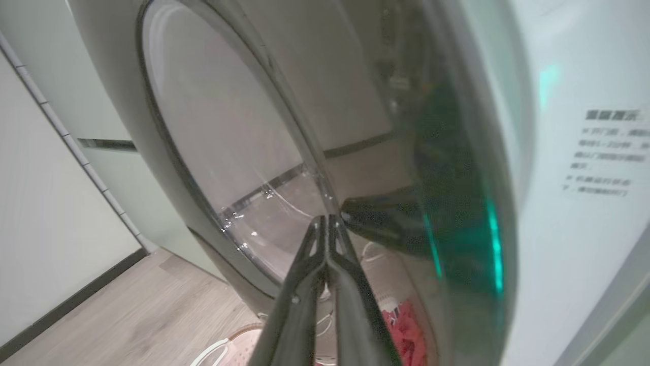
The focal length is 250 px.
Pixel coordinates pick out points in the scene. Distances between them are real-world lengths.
How far is pixel (68,108) from pixel (546,90)?
98.5 centimetres
Please compute the straight-line distance between pixel (169,302) and pixel (526,91).
99.4 centimetres
Tell me the distance from the viewpoint to pixel (526,91).
14.1 centimetres
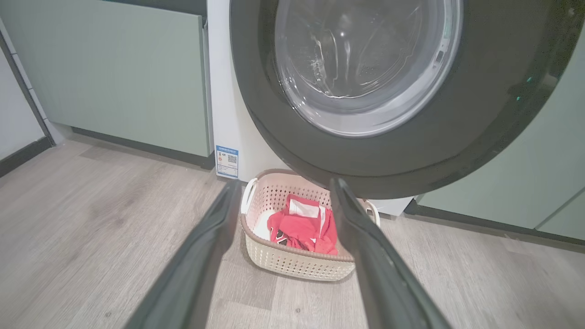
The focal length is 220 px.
How far is pixel (274,206) from pixel (496,289)?
69.5 centimetres
Please compute the straight-line distance between pixel (402,47) and pixel (61,285).
89.7 centimetres
Tell me the distance from the viewpoint to pixel (304,287).
54.2 centimetres
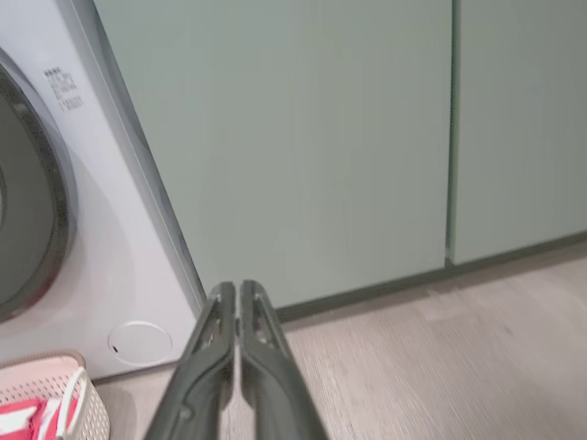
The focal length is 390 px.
How far is pixel (226,170) from pixel (427,33)?
31.5 centimetres
Please compute the straight-line distance between pixel (382,294) and pixel (334,195).
27.7 centimetres
Tell me the distance from the viewpoint to pixel (465,201).
68.0 centimetres
